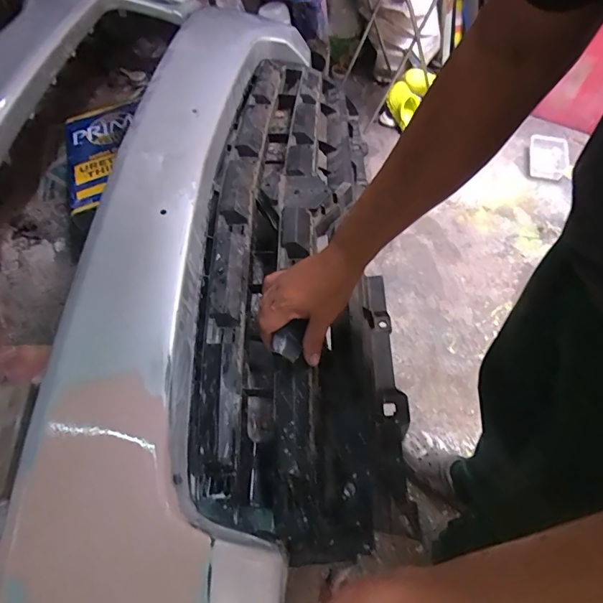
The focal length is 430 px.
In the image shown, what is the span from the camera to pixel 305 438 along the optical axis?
1.526 ft

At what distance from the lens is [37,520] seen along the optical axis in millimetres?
421

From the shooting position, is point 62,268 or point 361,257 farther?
point 62,268

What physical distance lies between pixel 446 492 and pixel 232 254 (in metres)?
0.907

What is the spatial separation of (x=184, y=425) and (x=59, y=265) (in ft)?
1.343

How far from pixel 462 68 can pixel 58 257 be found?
655 mm

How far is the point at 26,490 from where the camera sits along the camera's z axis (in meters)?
0.430

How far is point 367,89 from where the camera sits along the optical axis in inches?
85.82

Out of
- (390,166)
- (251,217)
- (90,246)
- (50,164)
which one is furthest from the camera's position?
(50,164)

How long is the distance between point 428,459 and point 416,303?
56.6cm

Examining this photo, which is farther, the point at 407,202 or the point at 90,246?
the point at 90,246

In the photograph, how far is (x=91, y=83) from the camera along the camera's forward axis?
1019 millimetres

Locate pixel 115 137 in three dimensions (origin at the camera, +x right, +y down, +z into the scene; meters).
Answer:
(-0.307, -0.271, 0.710)

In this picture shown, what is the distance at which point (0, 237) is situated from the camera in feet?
2.405

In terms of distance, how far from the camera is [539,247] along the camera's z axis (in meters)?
1.641

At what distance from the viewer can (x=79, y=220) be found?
632 mm

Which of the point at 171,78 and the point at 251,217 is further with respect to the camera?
the point at 171,78

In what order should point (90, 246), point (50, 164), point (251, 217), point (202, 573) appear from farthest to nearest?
point (50, 164), point (251, 217), point (90, 246), point (202, 573)

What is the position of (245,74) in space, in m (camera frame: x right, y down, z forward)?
(-0.104, -0.420, 0.792)

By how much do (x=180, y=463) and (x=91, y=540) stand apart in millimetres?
104

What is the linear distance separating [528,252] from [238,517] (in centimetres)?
156.6

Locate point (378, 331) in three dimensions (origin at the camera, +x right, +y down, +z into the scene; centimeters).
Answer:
(11.4, 4.4, 63.4)

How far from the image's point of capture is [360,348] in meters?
0.556
